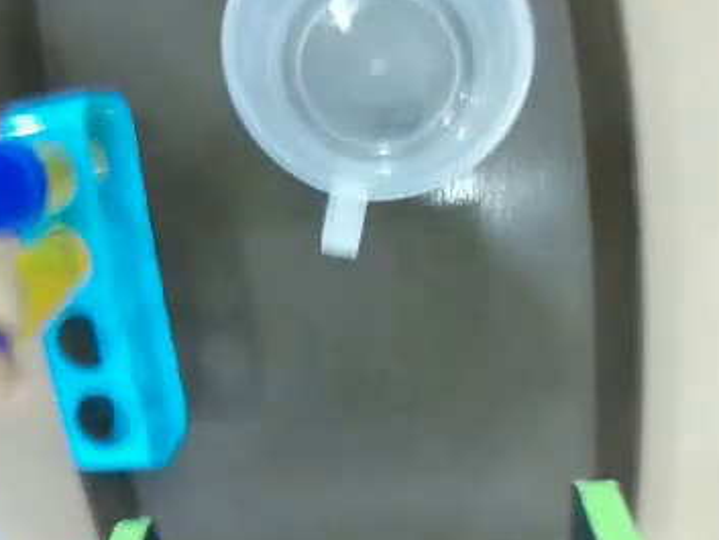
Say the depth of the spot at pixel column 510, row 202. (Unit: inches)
around 13.5 inches

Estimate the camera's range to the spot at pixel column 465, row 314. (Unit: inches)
around 14.0 inches

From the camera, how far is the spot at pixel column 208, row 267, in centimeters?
around 35.3 centimeters

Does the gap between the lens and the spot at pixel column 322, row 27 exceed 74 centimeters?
no

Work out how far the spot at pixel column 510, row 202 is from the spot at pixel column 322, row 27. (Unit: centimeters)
around 11.8 centimeters

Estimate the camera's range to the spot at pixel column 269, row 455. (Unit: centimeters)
around 37.7 centimeters

